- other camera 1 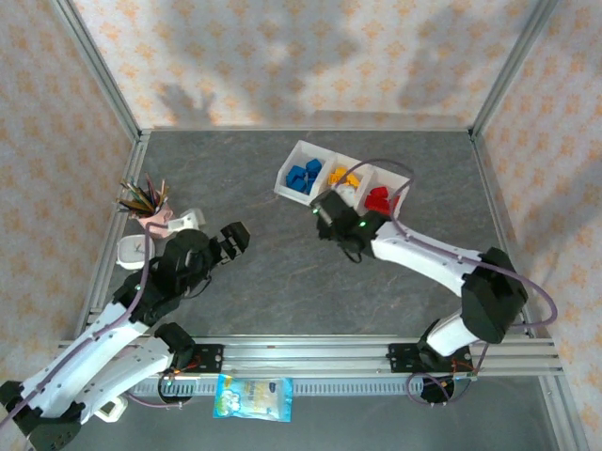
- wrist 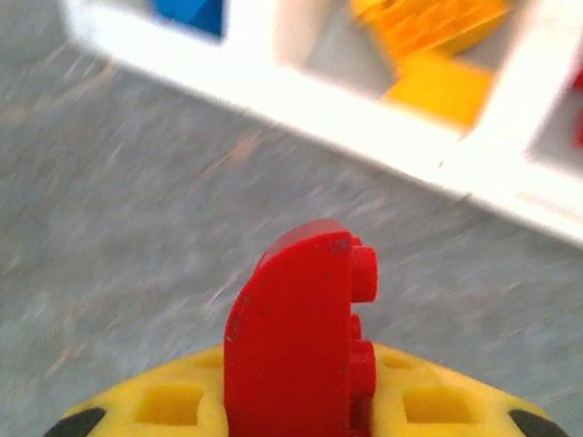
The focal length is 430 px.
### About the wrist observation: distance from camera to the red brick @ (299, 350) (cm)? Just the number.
6.7

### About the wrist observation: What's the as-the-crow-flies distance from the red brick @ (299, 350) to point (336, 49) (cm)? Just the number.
21.5

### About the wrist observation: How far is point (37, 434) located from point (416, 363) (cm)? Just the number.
24.5

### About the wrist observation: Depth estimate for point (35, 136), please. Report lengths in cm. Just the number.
27.9

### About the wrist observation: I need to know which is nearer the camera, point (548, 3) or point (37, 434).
point (548, 3)

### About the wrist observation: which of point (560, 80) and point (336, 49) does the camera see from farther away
point (336, 49)

